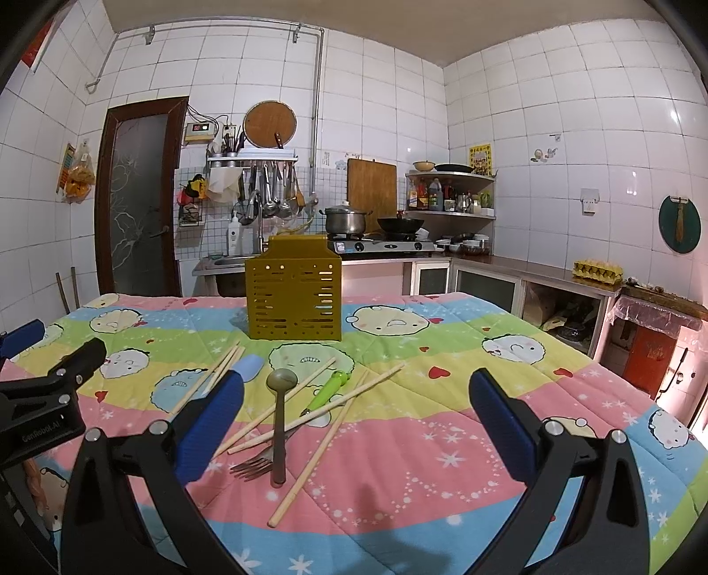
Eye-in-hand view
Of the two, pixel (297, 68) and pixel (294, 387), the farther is pixel (297, 68).
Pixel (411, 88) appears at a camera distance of six feet.
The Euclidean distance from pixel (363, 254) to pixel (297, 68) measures five feet.
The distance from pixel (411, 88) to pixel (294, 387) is nine feet.
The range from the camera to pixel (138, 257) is four feet.
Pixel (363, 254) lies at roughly five feet from the camera.
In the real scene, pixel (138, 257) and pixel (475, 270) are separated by seven feet, point to point.
